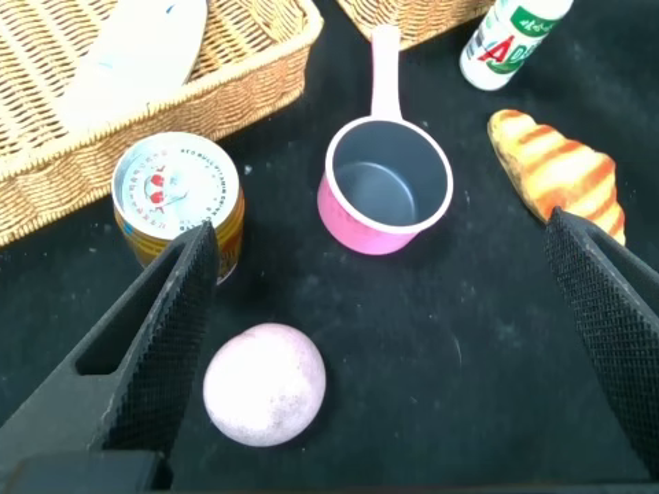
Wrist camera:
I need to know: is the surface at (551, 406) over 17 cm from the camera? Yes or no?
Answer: yes
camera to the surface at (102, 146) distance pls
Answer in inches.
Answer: 10.1
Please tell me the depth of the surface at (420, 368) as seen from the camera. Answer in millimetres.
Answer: 305
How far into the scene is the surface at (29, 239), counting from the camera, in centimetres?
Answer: 28.2
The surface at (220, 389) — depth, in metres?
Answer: 0.236
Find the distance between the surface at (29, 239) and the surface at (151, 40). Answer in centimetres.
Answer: 15.5
